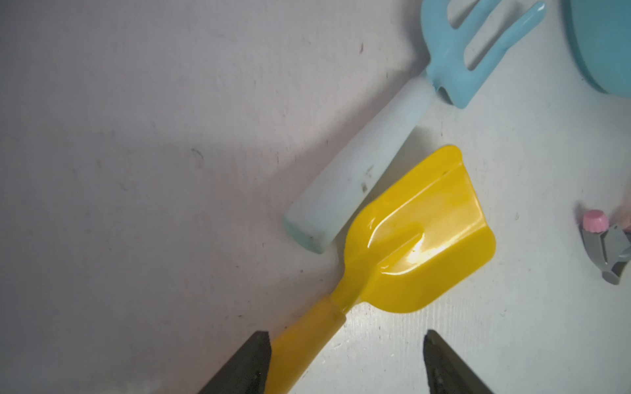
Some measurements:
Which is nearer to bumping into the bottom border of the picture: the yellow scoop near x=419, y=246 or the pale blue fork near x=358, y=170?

the yellow scoop

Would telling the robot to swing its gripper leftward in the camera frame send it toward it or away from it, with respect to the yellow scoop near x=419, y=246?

away from it

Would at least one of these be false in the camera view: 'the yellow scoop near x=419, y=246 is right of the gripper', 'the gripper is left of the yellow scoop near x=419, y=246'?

no

